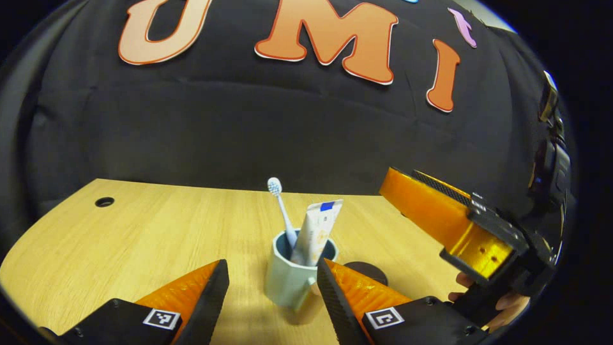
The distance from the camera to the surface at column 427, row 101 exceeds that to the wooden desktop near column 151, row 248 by 30 cm.
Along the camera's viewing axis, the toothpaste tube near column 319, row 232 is 19 cm out.
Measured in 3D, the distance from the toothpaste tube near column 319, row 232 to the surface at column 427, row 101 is 64 cm.
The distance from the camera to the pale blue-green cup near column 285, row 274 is 20 cm.
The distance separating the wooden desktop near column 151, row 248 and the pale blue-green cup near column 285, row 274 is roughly 26 cm.
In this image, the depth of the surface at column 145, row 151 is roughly 44 cm.
